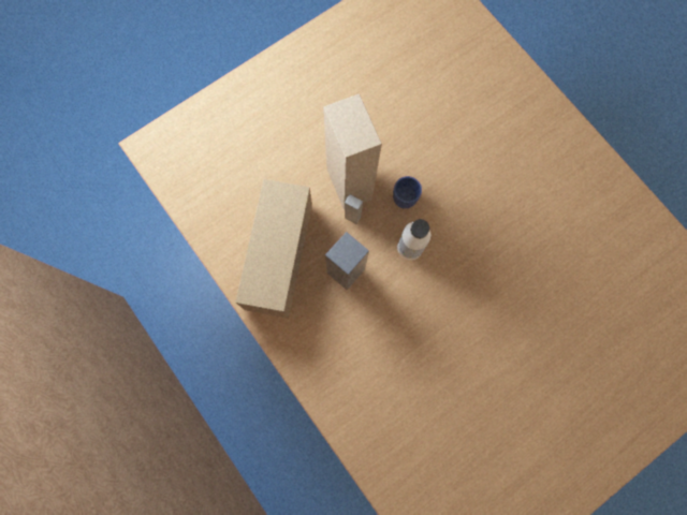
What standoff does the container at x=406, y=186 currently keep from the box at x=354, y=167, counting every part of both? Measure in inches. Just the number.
1.4
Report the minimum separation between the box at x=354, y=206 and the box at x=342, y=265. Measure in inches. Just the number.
2.3
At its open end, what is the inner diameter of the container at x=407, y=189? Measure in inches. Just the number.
1.8
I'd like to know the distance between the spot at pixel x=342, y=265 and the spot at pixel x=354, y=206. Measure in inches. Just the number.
5.1
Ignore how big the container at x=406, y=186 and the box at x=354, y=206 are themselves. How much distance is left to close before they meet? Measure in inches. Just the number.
2.6
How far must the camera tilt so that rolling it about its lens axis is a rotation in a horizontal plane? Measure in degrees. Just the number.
13
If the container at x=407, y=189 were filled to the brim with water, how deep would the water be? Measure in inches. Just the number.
1.6
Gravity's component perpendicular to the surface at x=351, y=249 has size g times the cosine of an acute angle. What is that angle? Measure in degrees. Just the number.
0
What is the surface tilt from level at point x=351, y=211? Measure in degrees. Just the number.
89
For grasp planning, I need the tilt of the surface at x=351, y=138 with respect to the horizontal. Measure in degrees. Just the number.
0
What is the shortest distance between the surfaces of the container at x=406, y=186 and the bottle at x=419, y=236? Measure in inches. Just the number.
2.0
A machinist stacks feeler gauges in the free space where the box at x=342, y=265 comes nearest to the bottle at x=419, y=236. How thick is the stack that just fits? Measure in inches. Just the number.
2.7
